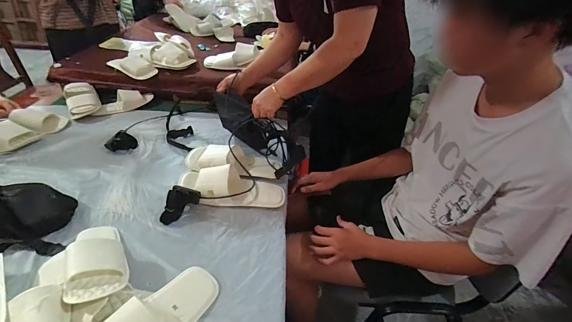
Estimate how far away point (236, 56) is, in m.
1.190
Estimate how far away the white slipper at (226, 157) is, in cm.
87.5
